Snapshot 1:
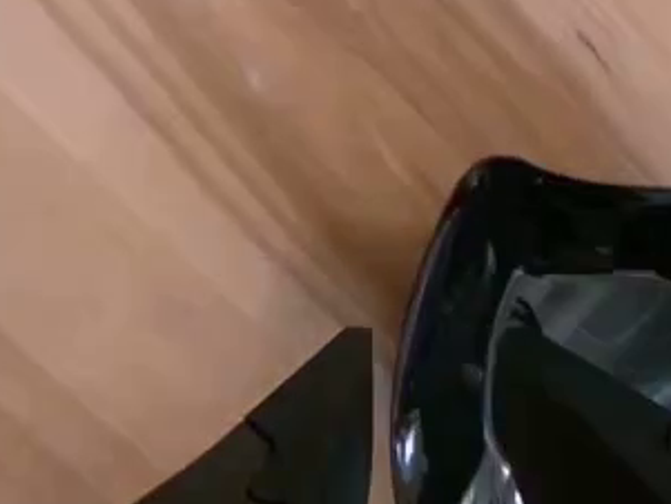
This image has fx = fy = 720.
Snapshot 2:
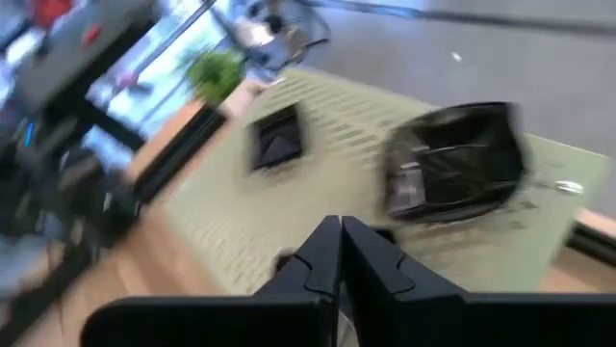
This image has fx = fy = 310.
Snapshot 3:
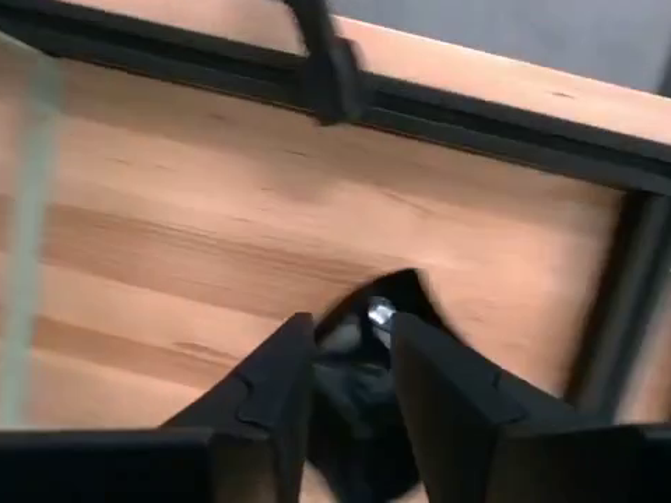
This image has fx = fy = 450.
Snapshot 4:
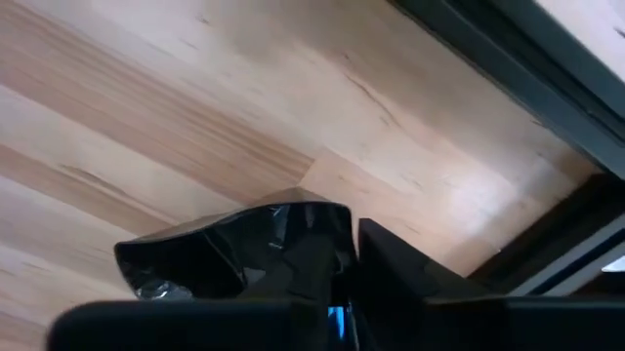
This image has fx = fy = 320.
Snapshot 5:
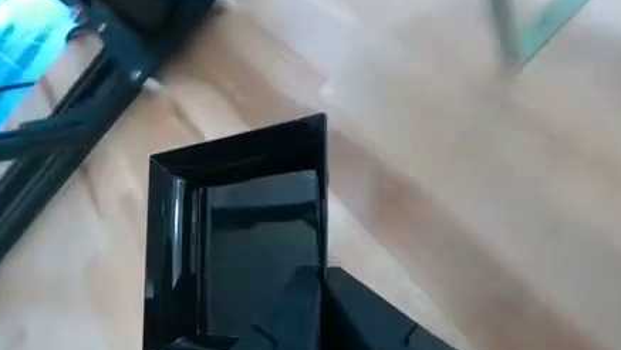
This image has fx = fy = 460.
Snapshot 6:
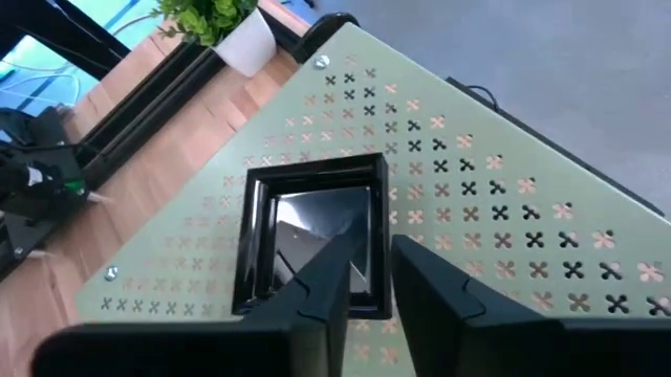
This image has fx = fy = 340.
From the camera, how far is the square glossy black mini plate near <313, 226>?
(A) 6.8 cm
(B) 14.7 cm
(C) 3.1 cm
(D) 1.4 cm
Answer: (B)
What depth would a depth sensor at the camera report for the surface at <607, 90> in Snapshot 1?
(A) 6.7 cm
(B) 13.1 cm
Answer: (B)
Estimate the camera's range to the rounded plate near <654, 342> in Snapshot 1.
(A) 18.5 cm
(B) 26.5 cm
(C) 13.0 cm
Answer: (C)
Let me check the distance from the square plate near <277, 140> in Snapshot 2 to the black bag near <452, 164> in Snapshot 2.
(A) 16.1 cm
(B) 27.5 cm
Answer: (A)
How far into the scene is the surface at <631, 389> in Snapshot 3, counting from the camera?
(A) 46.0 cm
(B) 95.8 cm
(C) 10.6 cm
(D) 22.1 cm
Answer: (D)
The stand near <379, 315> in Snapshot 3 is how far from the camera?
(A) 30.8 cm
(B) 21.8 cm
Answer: (B)
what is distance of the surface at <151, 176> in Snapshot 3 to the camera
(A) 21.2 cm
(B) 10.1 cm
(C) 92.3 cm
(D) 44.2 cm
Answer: (A)
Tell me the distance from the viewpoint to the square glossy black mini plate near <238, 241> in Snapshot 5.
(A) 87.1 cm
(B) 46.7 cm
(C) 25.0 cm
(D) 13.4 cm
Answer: (D)
